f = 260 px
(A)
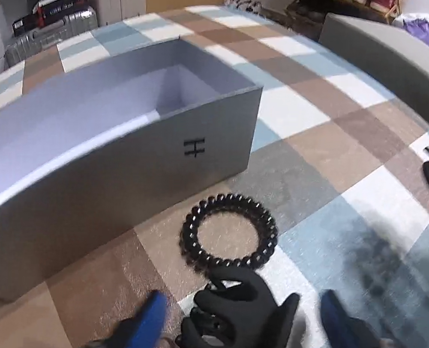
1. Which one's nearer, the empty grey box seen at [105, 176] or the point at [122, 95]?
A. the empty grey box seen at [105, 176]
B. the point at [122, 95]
A. the empty grey box seen at [105, 176]
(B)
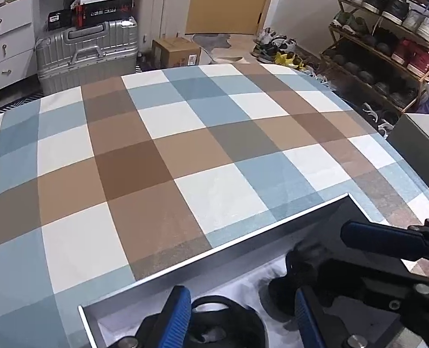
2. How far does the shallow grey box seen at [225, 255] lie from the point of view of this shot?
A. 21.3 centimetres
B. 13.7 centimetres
B. 13.7 centimetres
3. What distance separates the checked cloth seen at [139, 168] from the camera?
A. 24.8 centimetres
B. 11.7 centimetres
A. 24.8 centimetres
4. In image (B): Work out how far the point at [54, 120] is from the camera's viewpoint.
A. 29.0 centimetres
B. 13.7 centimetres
A. 29.0 centimetres
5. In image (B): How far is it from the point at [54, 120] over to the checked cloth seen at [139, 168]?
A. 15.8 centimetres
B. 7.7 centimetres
A. 15.8 centimetres
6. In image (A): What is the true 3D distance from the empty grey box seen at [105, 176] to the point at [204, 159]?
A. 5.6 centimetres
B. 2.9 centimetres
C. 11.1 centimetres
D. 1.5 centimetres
A. 5.6 centimetres
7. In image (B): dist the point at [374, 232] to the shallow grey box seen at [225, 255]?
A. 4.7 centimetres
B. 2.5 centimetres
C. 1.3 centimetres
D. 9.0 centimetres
D. 9.0 centimetres
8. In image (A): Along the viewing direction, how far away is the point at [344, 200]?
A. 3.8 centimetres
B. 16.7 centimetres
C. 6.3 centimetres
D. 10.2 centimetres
B. 16.7 centimetres
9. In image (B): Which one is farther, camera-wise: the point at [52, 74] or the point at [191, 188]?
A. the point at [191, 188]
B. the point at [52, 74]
B. the point at [52, 74]
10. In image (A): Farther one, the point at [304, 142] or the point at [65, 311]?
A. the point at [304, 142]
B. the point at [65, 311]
A. the point at [304, 142]
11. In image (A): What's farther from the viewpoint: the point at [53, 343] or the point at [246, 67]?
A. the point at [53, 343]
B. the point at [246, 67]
B. the point at [246, 67]
